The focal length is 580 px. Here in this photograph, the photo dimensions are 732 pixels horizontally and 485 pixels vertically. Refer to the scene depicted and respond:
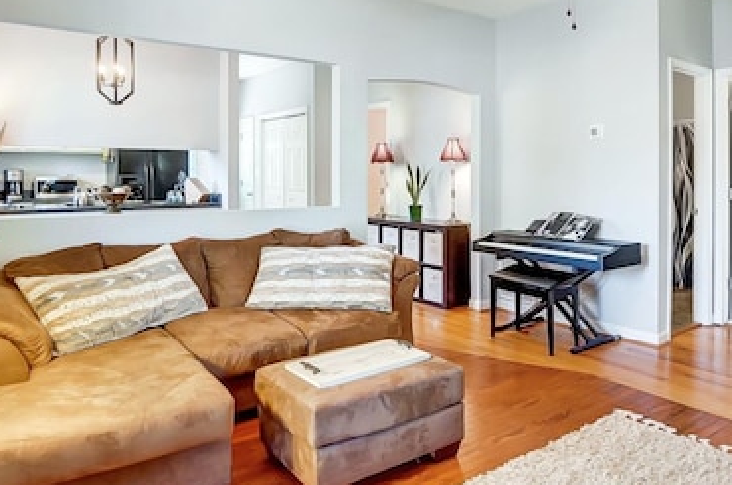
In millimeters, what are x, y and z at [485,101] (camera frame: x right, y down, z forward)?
(1112, -1299, 5150)

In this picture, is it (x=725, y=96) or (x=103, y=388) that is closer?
(x=103, y=388)

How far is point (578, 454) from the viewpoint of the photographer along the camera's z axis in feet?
8.41

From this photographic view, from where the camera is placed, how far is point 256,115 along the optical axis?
746 cm

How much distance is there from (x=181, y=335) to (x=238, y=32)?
1.97 m

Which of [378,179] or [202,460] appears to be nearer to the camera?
[202,460]

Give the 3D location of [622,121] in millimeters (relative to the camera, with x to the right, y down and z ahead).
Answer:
(1961, -917, 4120)

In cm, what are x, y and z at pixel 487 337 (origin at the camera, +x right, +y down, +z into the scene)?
(95, 71, 446)

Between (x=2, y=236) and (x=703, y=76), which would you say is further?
(x=703, y=76)

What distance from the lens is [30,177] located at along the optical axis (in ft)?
20.4

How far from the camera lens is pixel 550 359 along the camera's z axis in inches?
154

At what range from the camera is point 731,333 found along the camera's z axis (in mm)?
4282

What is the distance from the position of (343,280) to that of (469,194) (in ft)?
7.36

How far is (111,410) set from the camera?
89.0 inches

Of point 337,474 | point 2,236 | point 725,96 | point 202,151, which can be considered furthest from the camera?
point 202,151

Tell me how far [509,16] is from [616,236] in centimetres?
222

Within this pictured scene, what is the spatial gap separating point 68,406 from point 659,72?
3.93 meters

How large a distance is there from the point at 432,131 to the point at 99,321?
381 centimetres

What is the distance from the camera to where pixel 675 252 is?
548 cm

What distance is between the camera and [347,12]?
4273 millimetres

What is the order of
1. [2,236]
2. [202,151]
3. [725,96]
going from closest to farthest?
[2,236], [725,96], [202,151]

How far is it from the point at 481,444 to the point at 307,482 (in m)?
0.84

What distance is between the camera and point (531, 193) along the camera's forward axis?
16.3 ft
